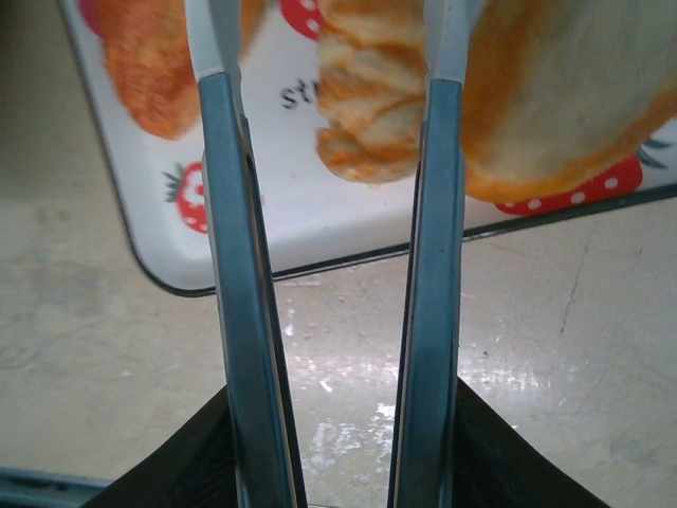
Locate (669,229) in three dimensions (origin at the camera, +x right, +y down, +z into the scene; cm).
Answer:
(17.1, -1.2, 21.3)

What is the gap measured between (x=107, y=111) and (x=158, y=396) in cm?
20.2

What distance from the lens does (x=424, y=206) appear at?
0.084m

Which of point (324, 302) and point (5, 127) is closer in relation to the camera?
point (324, 302)

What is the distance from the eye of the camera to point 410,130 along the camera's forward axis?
19.2 cm

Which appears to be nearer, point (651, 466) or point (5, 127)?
point (651, 466)

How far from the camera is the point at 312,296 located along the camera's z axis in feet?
0.869

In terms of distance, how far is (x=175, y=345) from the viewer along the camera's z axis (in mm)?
295

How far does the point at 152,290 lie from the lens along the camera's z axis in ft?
0.960

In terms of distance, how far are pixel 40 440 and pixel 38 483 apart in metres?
0.042

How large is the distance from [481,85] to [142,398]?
307 millimetres

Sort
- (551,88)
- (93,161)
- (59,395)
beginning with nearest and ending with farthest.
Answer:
(551,88)
(93,161)
(59,395)

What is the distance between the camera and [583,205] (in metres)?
0.207

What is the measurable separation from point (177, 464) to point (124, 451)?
0.322 m

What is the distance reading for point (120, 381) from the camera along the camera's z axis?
312 mm

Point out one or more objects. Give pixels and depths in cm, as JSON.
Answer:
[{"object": "small roll", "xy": [365, 116], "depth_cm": 19.8}]

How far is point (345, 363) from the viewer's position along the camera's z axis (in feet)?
0.874

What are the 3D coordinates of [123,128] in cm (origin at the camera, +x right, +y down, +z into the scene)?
(-14.0, -8.0, 26.7)
